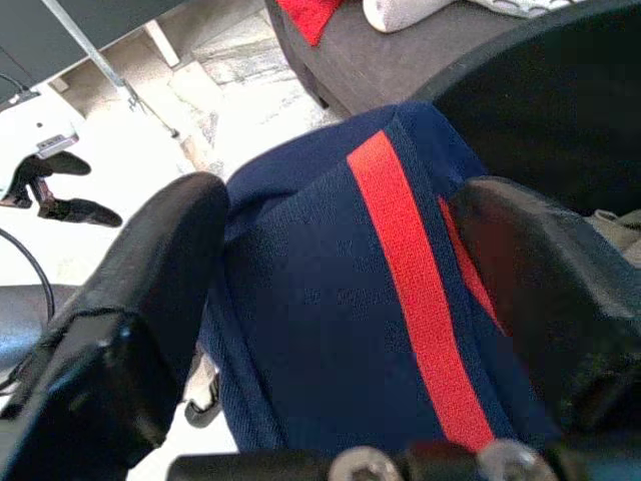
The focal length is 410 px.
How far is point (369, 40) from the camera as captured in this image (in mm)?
675

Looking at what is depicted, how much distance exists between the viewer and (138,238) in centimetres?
6.9

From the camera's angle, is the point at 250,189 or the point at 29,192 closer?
the point at 250,189

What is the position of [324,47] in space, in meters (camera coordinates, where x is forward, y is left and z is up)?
(0.733, -0.005, 0.342)

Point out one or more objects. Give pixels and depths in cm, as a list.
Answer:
- navy garment (331, 342): 10.2 cm

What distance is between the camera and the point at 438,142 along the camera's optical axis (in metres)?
0.112

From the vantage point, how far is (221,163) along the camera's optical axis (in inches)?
38.07

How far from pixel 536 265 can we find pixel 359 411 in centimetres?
5.7

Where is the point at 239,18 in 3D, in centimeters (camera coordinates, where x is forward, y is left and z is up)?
(108.4, 21.7, 58.4)

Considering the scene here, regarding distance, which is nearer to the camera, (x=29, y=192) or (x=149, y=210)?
(x=149, y=210)

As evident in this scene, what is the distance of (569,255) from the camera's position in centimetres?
6.5

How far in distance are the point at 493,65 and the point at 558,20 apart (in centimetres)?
3.1

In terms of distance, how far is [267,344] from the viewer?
0.107 metres

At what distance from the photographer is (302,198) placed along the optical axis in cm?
10.6

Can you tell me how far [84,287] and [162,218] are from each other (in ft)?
0.056

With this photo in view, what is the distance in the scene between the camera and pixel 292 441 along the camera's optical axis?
0.104 m

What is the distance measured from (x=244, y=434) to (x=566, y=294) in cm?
8.5
